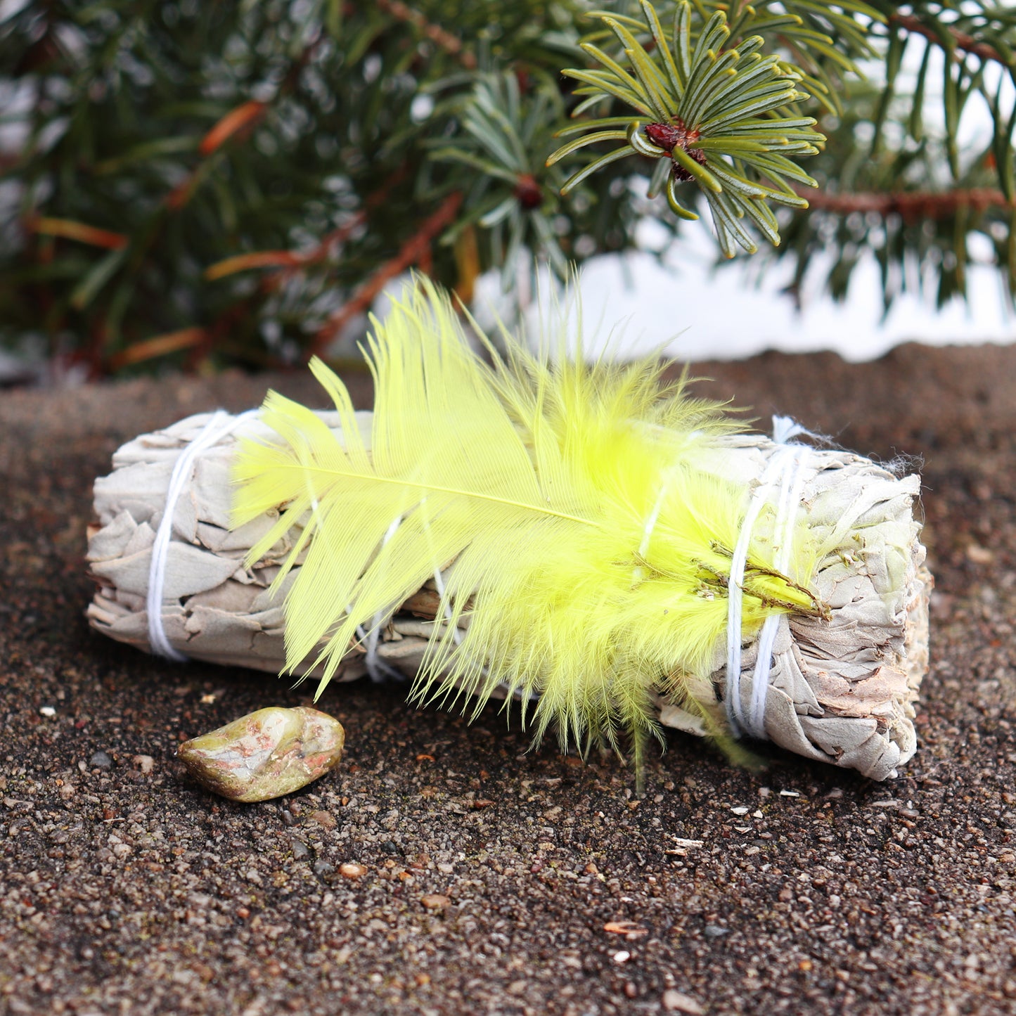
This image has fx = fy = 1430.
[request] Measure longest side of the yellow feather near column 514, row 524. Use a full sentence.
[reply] The span of the yellow feather near column 514, row 524 along its longest direction is 0.072 meters.
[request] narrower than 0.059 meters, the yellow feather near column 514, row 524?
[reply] yes
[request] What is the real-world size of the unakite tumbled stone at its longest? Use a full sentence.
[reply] The physical length of the unakite tumbled stone comes to roughly 0.019 meters.
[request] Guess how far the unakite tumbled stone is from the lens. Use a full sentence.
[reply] Relative to the camera, the unakite tumbled stone sits at a depth of 0.166 meters.
